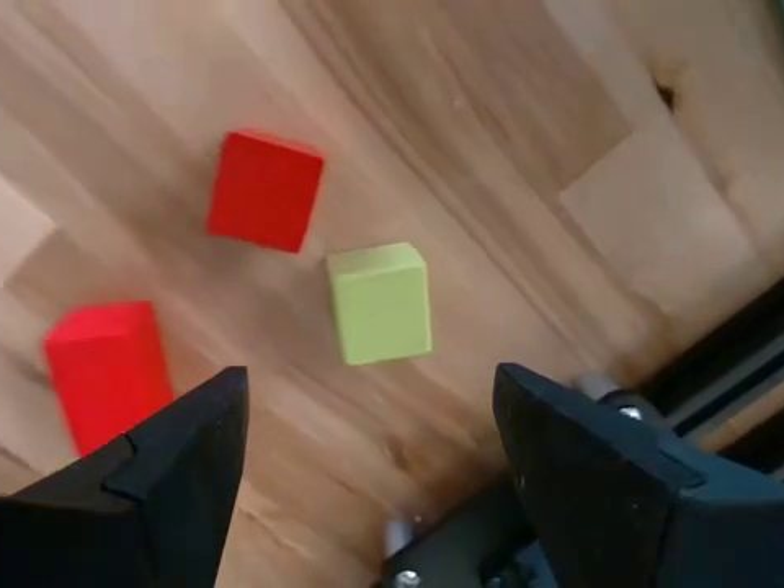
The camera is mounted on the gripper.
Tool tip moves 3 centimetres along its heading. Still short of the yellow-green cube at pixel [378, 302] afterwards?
yep

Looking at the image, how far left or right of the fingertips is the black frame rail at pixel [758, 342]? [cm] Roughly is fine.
right: 15

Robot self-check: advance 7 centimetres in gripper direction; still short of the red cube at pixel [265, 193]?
nope

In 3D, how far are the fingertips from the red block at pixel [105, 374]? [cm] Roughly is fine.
10

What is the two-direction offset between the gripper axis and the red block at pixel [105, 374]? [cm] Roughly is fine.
left: 8; down: 3

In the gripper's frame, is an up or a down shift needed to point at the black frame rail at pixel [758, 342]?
down

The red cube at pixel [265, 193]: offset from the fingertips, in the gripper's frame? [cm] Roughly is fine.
left: 3; up: 3; forward: 5

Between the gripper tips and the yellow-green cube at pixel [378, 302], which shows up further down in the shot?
the gripper tips

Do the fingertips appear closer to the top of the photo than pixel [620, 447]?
yep

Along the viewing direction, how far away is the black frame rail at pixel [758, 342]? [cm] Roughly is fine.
19

